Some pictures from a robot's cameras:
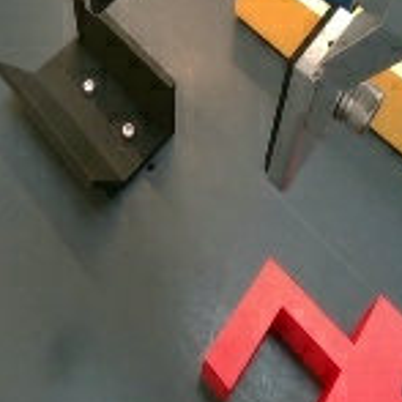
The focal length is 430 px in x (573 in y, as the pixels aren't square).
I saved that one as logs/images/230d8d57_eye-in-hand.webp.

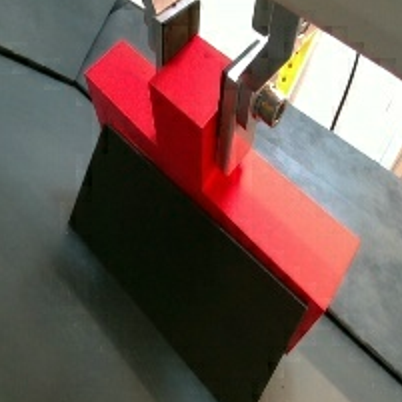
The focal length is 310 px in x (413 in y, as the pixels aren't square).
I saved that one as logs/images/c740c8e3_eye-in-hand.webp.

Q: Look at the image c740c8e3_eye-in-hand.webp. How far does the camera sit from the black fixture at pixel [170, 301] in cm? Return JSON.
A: {"value_cm": 14.7}
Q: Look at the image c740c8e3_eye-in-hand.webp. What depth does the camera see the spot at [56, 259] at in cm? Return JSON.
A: {"value_cm": 14.3}
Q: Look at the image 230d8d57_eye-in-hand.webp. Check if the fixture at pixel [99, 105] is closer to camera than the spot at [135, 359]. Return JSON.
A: {"value": false}
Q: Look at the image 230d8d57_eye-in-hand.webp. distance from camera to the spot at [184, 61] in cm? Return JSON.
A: {"value_cm": 38.6}
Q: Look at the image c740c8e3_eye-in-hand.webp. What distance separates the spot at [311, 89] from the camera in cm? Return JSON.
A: {"value_cm": 60.7}
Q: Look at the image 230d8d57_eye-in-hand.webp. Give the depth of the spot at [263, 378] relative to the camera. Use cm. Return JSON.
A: {"value_cm": 28.8}
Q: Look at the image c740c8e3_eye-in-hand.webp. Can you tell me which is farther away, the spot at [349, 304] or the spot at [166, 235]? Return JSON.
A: {"value": "spot at [349, 304]"}
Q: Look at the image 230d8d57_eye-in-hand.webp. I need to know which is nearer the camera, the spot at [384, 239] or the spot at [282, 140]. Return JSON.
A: {"value": "spot at [282, 140]"}
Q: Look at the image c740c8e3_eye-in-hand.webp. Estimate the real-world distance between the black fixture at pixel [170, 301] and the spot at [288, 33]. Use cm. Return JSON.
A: {"value_cm": 9.8}
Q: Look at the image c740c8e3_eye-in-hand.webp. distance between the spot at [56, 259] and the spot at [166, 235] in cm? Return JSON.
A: {"value_cm": 5.2}
